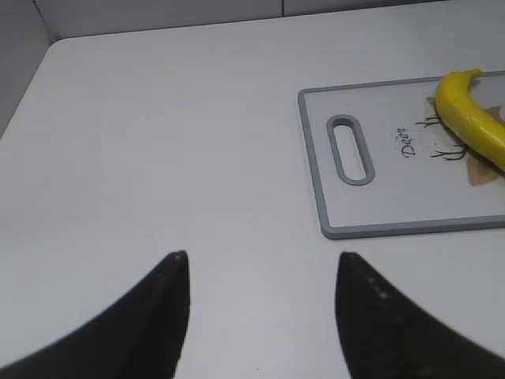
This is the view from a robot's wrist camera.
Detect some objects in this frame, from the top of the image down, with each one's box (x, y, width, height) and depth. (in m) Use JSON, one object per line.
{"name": "yellow banana", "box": [436, 69, 69, 102], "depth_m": 0.429}
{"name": "white cutting board", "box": [298, 72, 207, 167], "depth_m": 0.405}

